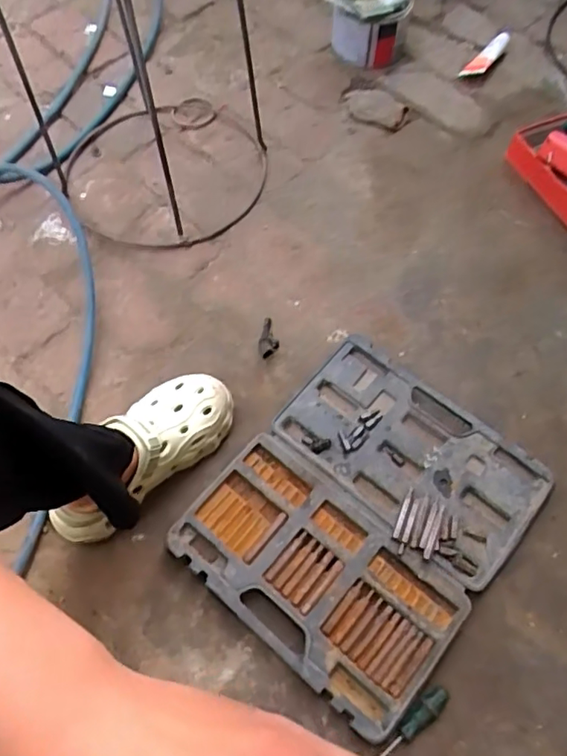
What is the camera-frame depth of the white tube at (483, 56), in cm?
113.9
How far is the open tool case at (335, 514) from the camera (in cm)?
72.4
